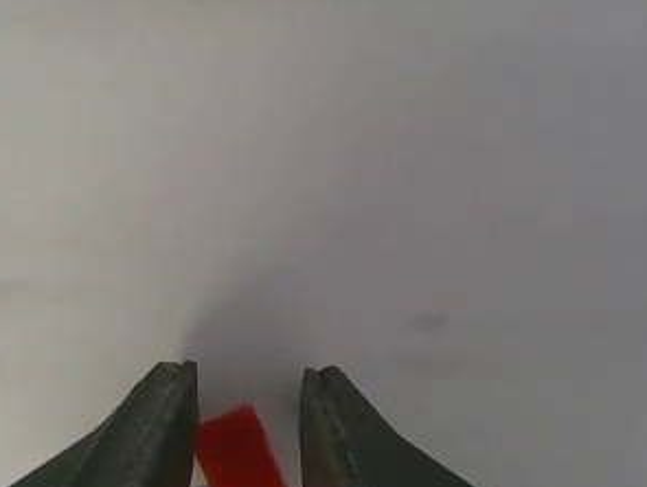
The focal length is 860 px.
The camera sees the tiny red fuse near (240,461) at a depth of 14.4 cm.
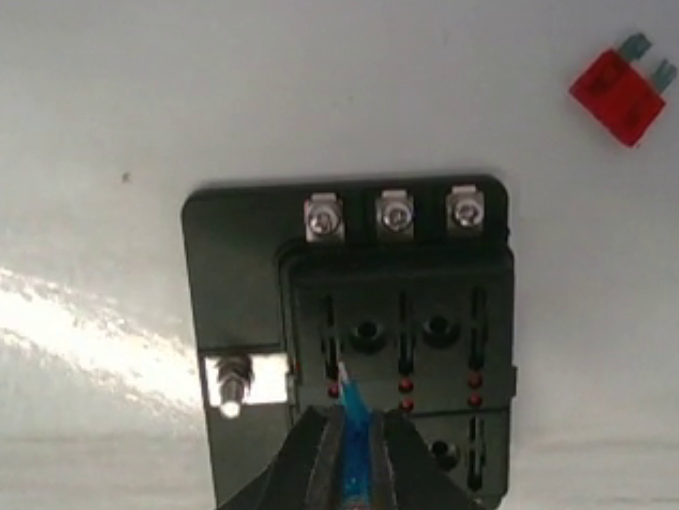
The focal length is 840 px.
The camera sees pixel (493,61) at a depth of 18.1 cm.
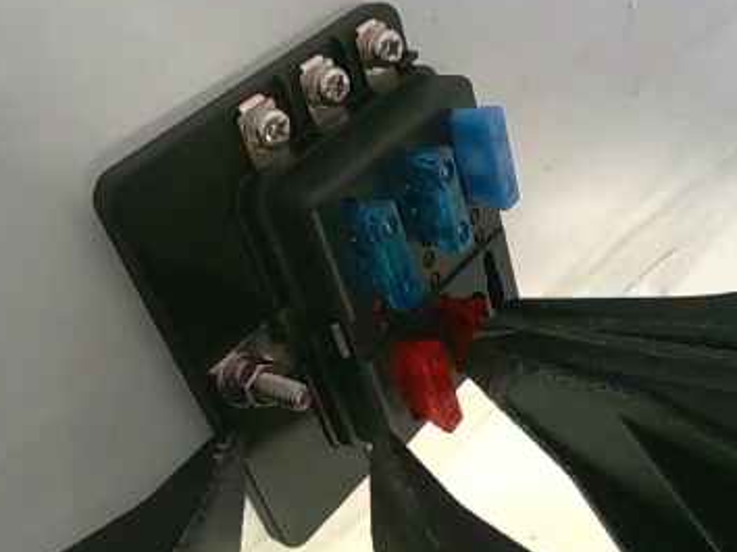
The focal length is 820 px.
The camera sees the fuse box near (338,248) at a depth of 13.7 cm.
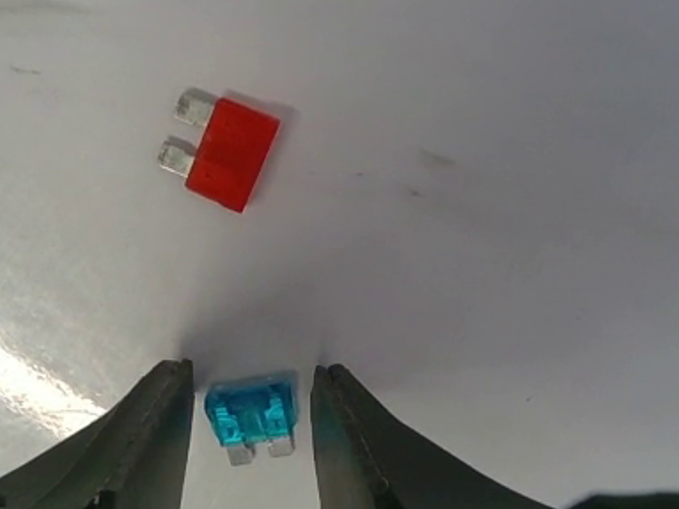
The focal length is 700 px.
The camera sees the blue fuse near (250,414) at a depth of 14.7 cm.
